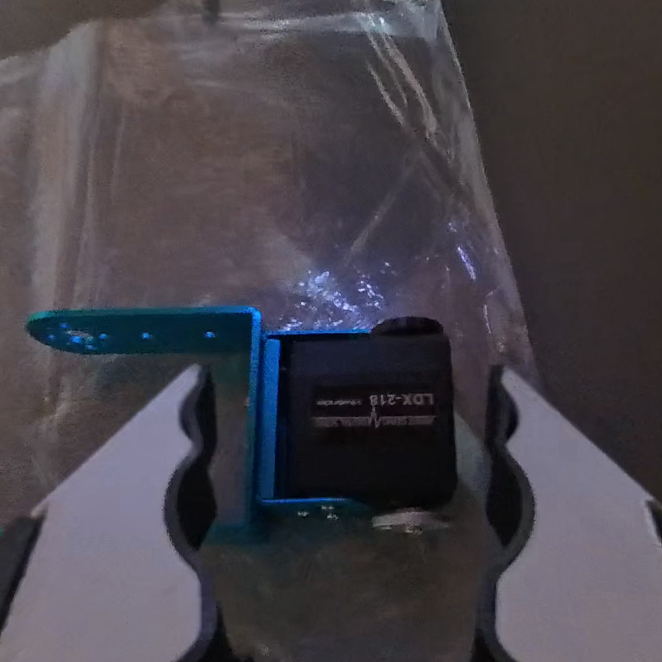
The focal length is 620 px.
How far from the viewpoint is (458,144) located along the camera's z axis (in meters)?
0.199

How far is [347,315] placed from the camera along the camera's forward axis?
0.180 meters

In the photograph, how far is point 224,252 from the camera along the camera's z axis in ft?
0.637

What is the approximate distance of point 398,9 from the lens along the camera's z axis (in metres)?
0.224
